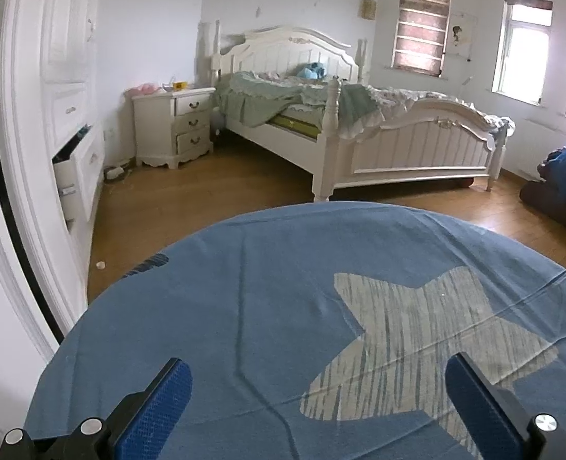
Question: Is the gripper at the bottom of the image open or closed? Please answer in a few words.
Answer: The gripper is open.

Question: In this image, is the spot @ <233, 297> over 50 cm away from the camera?
Answer: no

Question: What's the camera-distance offset of the surface at <495, 69> beyond the surface at <518, 407>?
Answer: 282 cm

Question: Looking at this photo, would you say the pale striped star @ <423, 339> is nearer to the camera than the surface at <431, 155>?
Answer: yes

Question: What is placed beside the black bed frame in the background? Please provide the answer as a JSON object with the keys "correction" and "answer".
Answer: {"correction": "The bed frame is white, not black.", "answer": "A small white cabinet with drawers stands beside the bed."}

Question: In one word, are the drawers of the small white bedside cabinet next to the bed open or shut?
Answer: Shut

Question: I'd like to know which is nearer the camera: the surface at <276, 125> or the surface at <370, 32>.
Answer: the surface at <276, 125>

